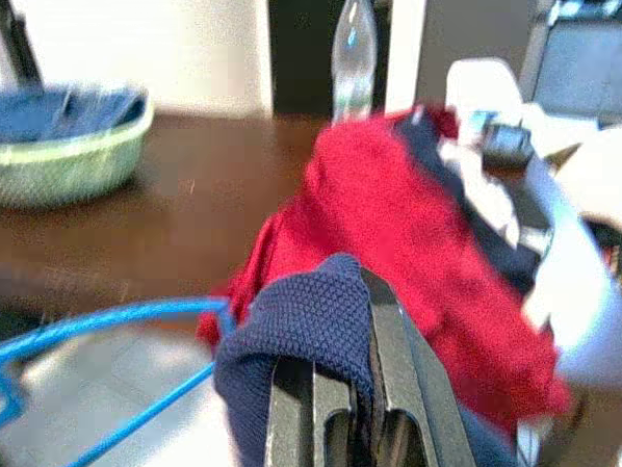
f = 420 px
Locate a navy cloth with one point. It may not be in the frame, in which case answer 'not visible'. Answer: (301,323)
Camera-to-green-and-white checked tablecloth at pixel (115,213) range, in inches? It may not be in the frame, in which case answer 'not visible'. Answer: not visible
Say the depth of point (289,364). In inches, please. Answer: 2.8in
I'd like the distance from the camera to point (379,391). In inches, please. Answer: 2.7in
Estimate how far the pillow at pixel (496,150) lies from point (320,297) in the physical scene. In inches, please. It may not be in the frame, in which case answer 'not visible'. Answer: not visible
